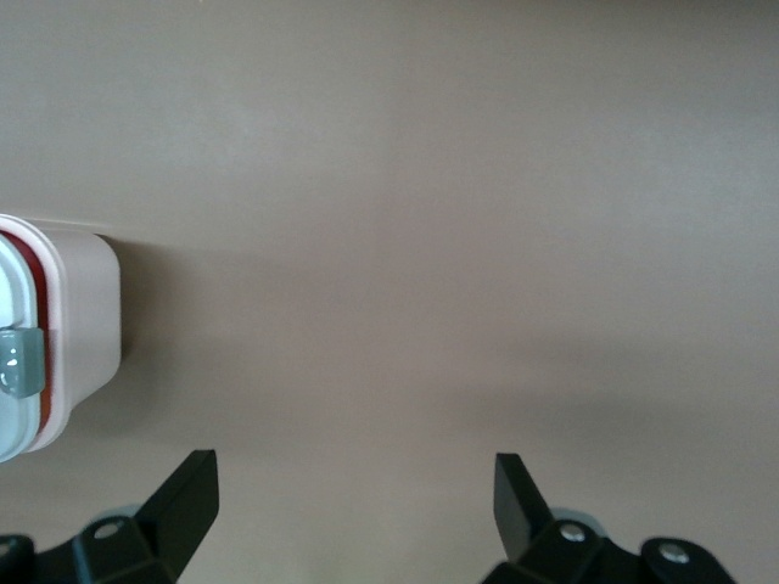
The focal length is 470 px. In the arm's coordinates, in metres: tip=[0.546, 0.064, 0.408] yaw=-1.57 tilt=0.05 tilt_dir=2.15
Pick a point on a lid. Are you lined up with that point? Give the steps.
Lid: at (22, 377)
Going straight down, the gripper lands at: (394, 294)
Error right in the image: about -0.327 m
Error up in the image: about -0.047 m
Image right, in the arm's axes = (cos(yaw), sin(yaw)) = (cos(-1.57), sin(-1.57)) = (0.001, -1.000)
Image up, in the arm's axes = (-sin(yaw), cos(yaw)) = (1.000, 0.001)
Move = error right * image right + error up * image up = -0.327 * (0.001, -1.000) + (-0.047) * (1.000, 0.001) = (-0.047, 0.327) m
Goal = tip + move = (0.546, 0.064) + (-0.047, 0.327) = (0.499, 0.391) m
Length of the move = sqrt((-0.047)^2 + 0.327^2) = 0.330 m
Lined up (within 0.02 m)? 0.330 >= 0.02, so no
